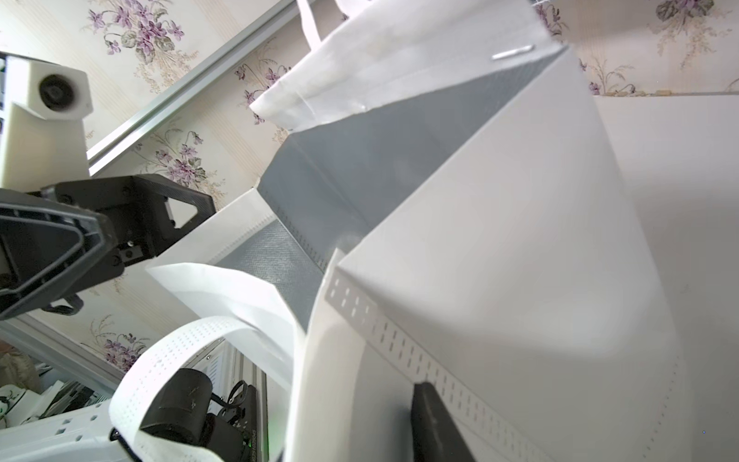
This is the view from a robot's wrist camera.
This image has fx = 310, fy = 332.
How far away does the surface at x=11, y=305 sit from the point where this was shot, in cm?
16.6

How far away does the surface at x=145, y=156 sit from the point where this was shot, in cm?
54.4

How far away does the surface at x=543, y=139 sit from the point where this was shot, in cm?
8.9

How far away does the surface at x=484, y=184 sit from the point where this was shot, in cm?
8.6

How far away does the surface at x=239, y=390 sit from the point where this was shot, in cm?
50.5

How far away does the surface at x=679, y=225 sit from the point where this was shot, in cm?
30.1

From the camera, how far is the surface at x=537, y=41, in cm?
7.9

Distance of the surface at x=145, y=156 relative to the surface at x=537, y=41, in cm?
64.5

